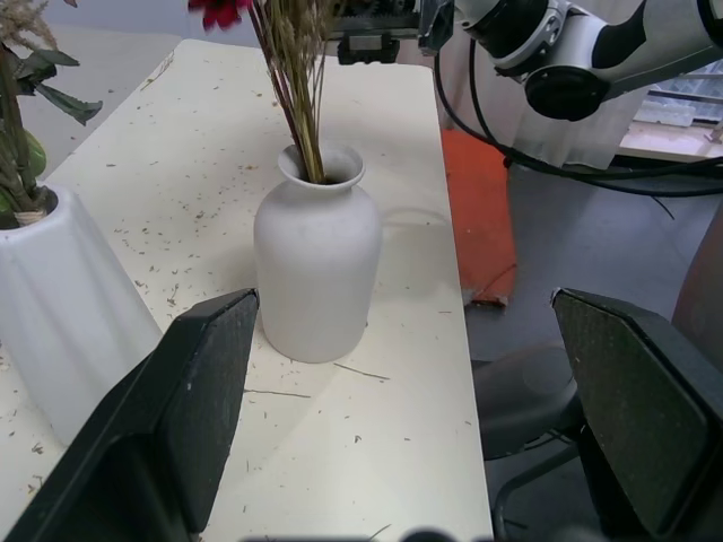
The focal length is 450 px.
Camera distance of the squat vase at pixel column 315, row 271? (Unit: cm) Approximately 24.3 centimetres.
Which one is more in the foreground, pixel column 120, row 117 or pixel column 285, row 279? Closer: pixel column 285, row 279
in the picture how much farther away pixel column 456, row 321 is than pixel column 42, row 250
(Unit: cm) By about 15.9 centimetres.
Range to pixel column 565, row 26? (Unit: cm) It's 33.5 centimetres away.
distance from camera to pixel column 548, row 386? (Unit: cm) I'd say 44.3 centimetres.
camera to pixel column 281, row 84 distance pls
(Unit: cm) Around 20.6 centimetres.
